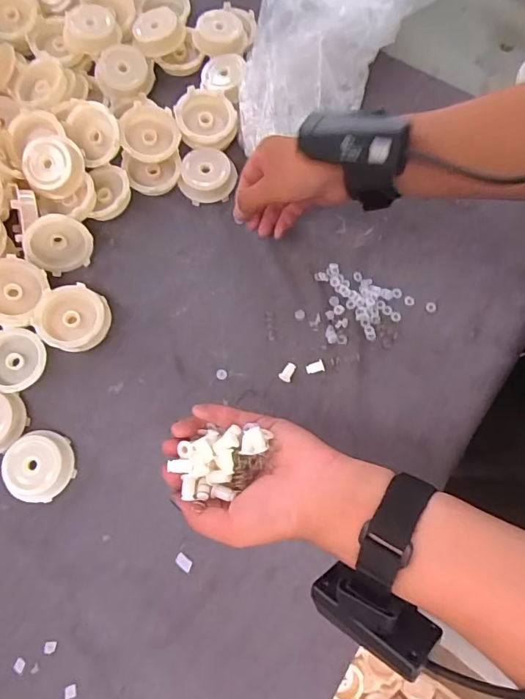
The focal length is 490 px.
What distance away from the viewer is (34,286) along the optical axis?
1.448 feet

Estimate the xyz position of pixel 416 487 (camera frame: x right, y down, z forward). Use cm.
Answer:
(8.9, 8.0, 28.1)

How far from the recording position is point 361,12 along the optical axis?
452mm

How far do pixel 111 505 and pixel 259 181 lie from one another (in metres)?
0.302

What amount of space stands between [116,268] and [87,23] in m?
0.264

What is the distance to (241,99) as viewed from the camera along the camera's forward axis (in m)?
0.485

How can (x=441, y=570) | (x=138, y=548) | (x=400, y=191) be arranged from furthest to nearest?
1. (x=138, y=548)
2. (x=400, y=191)
3. (x=441, y=570)

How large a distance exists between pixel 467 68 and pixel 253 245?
324 millimetres

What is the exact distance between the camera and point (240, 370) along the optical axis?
44.1 centimetres

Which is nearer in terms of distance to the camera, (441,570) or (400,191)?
(441,570)

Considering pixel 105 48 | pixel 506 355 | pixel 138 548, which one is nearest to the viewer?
pixel 138 548

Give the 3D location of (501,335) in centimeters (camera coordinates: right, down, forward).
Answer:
(21.9, -1.3, 44.6)

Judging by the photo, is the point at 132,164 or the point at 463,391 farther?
the point at 132,164

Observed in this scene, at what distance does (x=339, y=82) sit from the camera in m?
0.502

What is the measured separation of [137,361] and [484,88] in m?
0.474

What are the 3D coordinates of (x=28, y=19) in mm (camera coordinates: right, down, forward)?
(-242, -341, 504)

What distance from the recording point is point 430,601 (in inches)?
9.80

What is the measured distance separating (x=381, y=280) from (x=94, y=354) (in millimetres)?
275

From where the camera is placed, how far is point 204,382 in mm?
438

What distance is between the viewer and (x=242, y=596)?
39.2cm

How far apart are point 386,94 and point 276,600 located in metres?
0.504

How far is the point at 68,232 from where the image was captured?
44.6cm
